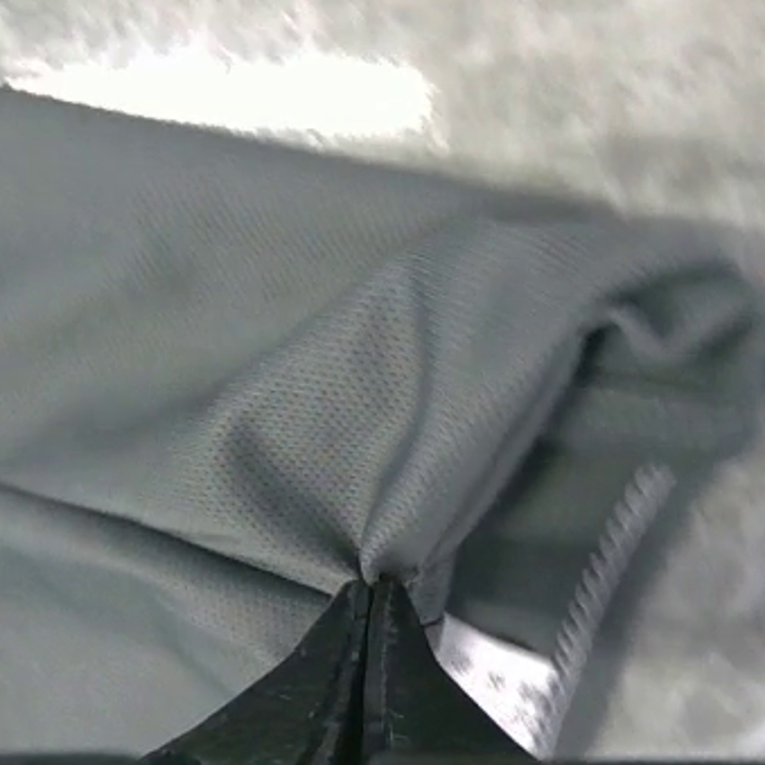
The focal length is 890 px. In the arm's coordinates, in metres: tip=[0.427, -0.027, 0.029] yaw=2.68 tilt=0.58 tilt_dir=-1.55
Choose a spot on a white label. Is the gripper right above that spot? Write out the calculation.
White label: at (511, 680)
Spot straight below the gripper: (397, 571)
Error right in the picture ≈ 0.022 m
Error up in the picture ≈ -0.019 m
Picture right, in the arm's axes = (cos(yaw), sin(yaw)) = (cos(2.68), sin(2.68)) = (-0.895, 0.445)
Picture up, in the arm's axes = (-sin(yaw), cos(yaw)) = (-0.445, -0.895)
Move = error right × picture right + error up × picture up = 0.022 × (-0.895, 0.445) + (-0.019) × (-0.445, -0.895) = (-0.011, 0.027) m
New position = tip + move = (0.427, -0.027) + (-0.011, 0.027) = (0.416, 0.000) m
Length of the move = √((-0.011)² + 0.027²) = 0.029 m
Lined up (within 0.02 m)? 0.029 ≥ 0.02, so no
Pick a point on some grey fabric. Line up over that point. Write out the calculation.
Grey fabric: at (55, 396)
Spot straight below the gripper: (397, 571)
Error right in the picture ≈ -0.067 m
Error up in the picture ≈ 0.028 m
Picture right, in the arm's axes = (cos(yaw), sin(yaw)) = (cos(2.68), sin(2.68)) = (-0.895, 0.445)
Picture up, in the arm's axes = (-sin(yaw), cos(yaw)) = (-0.445, -0.895)
Move = error right × picture right + error up × picture up = -0.067 × (-0.895, 0.445) + 0.028 × (-0.445, -0.895) = (0.048, -0.055) m
New position = tip + move = (0.427, -0.027) + (0.048, -0.055) = (0.475, -0.082) m
Length of the move = √(0.048² + (-0.055)²) = 0.073 m
Lined up before the move (within 0.02 m)? 0.073 ≥ 0.02, so no
